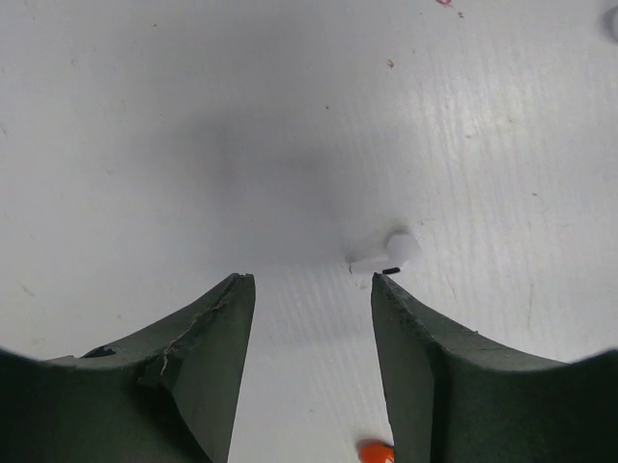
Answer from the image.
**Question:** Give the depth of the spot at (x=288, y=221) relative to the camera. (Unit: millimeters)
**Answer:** Around 174 mm.

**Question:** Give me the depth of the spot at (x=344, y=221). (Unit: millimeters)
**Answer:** Estimated at 170 mm.

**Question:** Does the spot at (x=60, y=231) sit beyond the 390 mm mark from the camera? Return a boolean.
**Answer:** False

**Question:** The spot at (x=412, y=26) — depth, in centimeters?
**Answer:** 14.1 cm.

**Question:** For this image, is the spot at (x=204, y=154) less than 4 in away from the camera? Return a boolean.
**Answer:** False

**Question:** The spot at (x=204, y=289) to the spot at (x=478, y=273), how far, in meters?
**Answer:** Estimated: 0.132 m.

